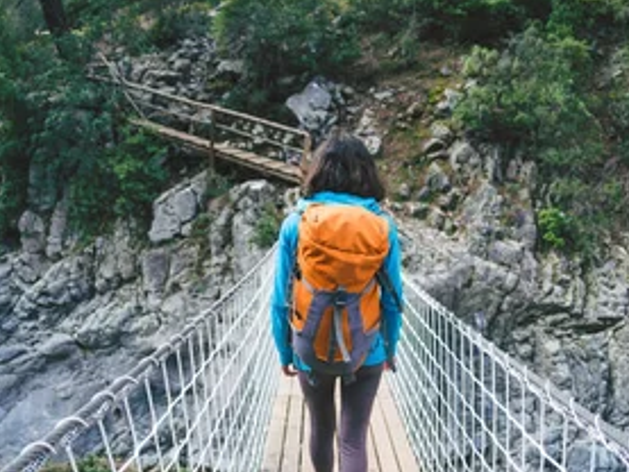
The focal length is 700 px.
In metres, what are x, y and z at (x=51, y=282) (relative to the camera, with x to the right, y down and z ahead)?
(-2.63, 0.48, 7.20)

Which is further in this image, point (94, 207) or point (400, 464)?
point (94, 207)

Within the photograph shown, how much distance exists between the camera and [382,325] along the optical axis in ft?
5.81

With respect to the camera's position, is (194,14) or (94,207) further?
(194,14)

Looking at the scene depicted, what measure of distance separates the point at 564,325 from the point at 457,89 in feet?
9.54

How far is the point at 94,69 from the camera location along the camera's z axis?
27.7 ft

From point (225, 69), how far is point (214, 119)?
1.32 m

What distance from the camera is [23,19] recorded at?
966 cm

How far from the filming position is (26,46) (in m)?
8.45

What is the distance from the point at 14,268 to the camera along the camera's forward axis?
7442mm

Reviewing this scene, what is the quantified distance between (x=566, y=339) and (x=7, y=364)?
527 centimetres

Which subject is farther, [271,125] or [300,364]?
[271,125]

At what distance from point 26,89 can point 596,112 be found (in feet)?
20.4

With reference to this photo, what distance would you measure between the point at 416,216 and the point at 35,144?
4.13 m

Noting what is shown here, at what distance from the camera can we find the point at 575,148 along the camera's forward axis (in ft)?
22.8

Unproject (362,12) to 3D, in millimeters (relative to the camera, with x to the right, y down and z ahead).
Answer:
(592, -2673, 8605)

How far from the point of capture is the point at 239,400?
2.76 meters

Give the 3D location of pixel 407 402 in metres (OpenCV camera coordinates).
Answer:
(0.46, 0.81, 3.35)

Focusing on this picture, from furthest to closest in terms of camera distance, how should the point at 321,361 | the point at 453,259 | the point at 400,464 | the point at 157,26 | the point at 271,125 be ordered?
the point at 157,26 → the point at 271,125 → the point at 453,259 → the point at 400,464 → the point at 321,361

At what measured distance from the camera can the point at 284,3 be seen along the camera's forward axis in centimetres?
825

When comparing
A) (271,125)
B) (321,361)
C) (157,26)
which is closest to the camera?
(321,361)

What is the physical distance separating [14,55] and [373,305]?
756 cm

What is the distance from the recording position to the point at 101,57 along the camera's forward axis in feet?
28.7
